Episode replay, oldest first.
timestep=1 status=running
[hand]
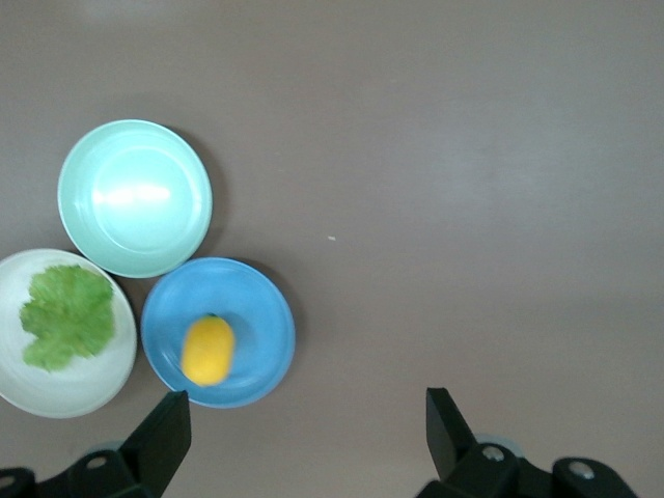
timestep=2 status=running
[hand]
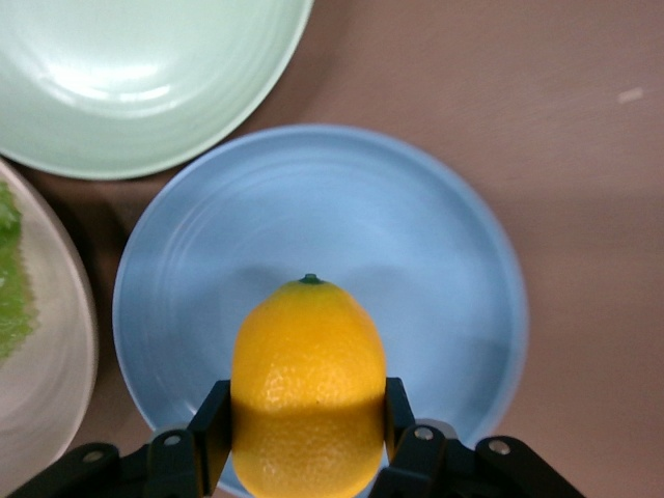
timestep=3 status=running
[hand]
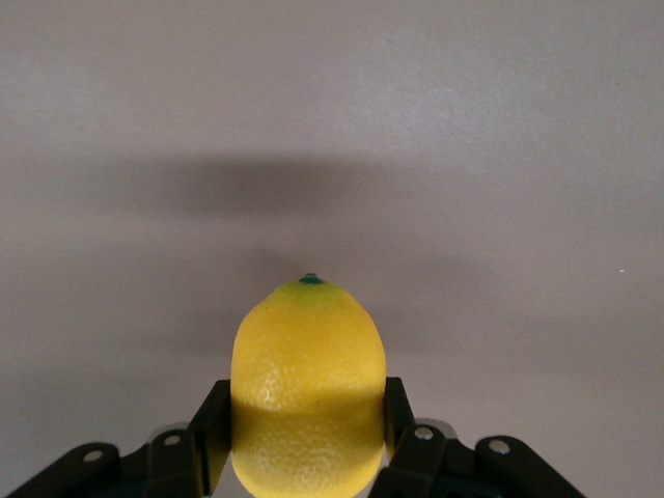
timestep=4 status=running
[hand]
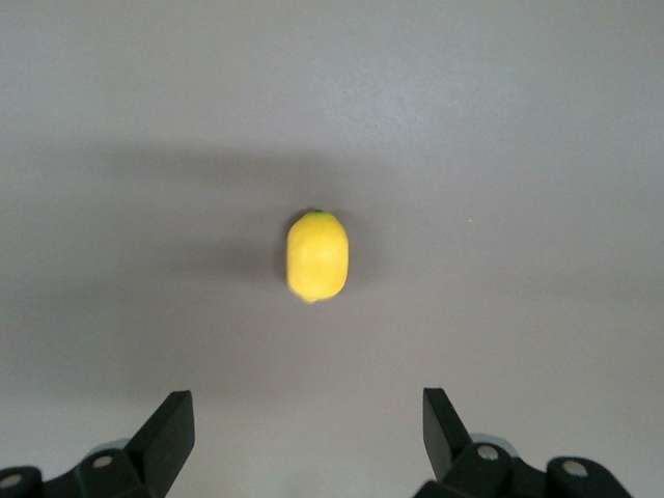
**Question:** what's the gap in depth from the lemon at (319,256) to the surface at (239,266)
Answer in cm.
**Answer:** 6 cm behind.

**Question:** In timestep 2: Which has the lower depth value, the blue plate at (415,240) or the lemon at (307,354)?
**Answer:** The lemon.

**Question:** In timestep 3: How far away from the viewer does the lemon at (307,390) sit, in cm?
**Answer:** It's about 12 cm away.

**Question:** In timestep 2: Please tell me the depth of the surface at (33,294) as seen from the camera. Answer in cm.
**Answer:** I'd estimate 21 cm.

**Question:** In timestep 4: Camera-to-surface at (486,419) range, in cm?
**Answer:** 49 cm, roughly.

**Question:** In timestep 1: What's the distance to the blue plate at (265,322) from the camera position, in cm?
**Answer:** That's 52 cm.

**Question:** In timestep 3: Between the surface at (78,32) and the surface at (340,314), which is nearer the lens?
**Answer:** The surface at (340,314) is closer.

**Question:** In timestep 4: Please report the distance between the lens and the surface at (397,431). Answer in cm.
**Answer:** About 49 cm.

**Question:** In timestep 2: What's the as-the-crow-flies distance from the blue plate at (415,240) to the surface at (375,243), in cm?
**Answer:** That's roughly 2 cm.

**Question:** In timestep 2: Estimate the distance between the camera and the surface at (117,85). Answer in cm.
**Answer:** It's about 19 cm away.

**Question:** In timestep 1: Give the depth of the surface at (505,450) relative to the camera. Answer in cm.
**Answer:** 11 cm.

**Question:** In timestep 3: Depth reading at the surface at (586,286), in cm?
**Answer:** 22 cm.

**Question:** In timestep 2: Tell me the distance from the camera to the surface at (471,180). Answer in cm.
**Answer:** Estimated at 20 cm.

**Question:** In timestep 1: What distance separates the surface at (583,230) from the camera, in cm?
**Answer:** About 50 cm from the camera.

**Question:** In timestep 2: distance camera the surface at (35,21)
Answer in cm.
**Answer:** The depth is 18 cm.

